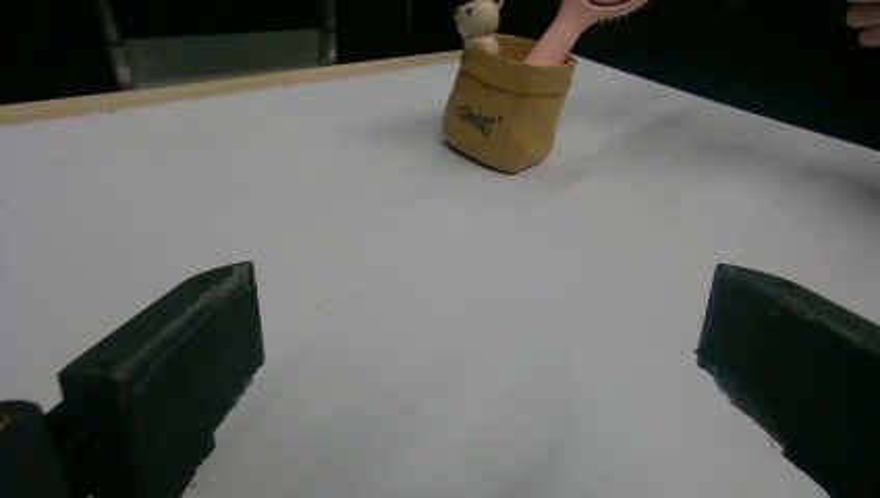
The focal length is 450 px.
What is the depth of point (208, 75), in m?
1.604
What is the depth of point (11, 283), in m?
0.183
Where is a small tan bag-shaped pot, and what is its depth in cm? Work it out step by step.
Position in the image: (505, 102)
Edge pixels: (456, 87), (557, 118)
Apparent span = sqrt((557 - 456)**2 + (118 - 87)**2) = 106 px
Actual span ~ 7.4 cm
Depth = focal length * actual span / apparent span = 450 * 7.4 / 106 = 31.4 cm
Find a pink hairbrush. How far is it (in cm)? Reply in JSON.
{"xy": [563, 28], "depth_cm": 31.3}
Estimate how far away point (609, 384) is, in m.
0.186
